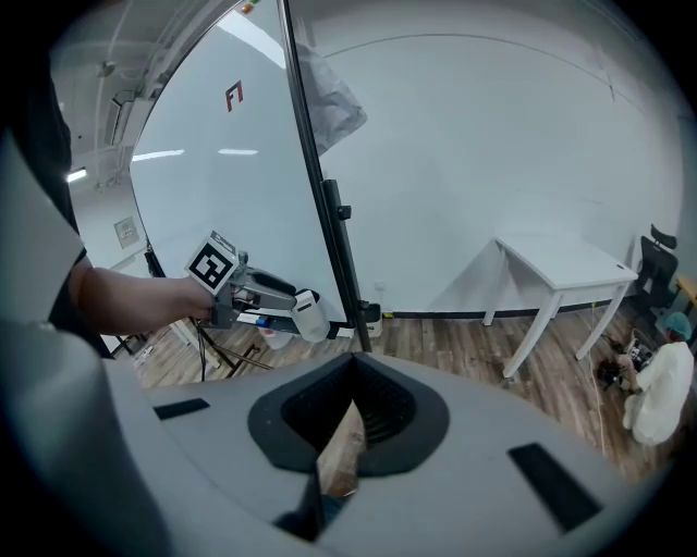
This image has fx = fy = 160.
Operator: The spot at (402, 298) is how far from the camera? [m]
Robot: 1.394 metres
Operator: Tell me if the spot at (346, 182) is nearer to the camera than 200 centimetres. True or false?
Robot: true
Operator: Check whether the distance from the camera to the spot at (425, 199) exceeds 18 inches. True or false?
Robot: true
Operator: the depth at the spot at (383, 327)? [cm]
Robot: 145.3 centimetres
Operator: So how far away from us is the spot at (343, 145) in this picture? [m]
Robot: 0.925 metres
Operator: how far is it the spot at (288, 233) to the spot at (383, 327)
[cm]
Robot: 134.1 centimetres
